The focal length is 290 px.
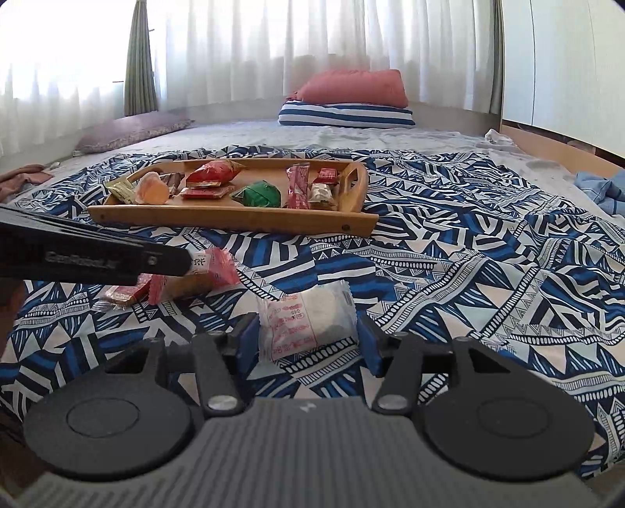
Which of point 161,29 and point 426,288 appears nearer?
point 426,288

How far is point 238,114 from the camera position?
5.449 feet

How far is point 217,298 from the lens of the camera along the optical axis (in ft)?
0.66

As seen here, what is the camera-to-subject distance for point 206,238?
0.942 ft

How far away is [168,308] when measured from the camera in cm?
18.9

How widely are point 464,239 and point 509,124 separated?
1.51 m

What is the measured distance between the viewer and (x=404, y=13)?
4.068 ft

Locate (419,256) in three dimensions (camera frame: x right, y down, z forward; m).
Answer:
(0.096, 0.006, 0.241)

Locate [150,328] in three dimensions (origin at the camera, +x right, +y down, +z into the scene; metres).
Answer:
(-0.106, 0.053, 0.170)

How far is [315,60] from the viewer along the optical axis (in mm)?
1473

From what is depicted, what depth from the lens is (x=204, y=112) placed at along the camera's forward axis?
1.67 meters

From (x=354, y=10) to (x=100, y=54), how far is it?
1564 mm

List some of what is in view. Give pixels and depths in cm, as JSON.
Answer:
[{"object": "patterned bedspread", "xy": [468, 274], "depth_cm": 21.1}, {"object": "wooden tray", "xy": [234, 219], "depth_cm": 29.9}, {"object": "small red packet", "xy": [125, 292], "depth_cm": 19.2}]

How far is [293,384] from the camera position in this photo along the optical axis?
136mm

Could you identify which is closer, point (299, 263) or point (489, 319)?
point (489, 319)

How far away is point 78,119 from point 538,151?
2.35 m

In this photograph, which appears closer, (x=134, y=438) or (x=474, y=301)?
(x=134, y=438)

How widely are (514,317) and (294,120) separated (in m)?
1.32
